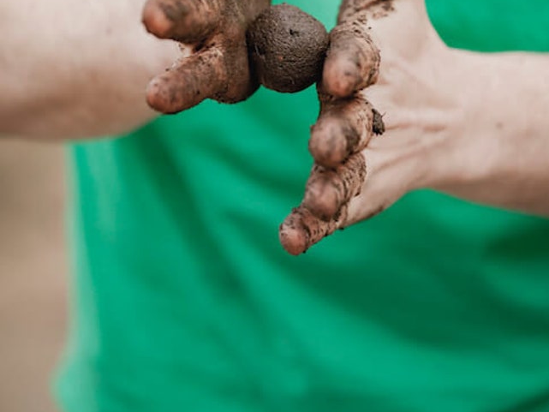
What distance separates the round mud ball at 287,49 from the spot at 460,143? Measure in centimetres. 13.4
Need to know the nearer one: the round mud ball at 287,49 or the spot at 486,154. round mud ball at 287,49
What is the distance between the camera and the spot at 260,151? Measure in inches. 31.5
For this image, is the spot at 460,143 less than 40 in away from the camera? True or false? true
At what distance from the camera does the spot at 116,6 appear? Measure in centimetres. 68.3
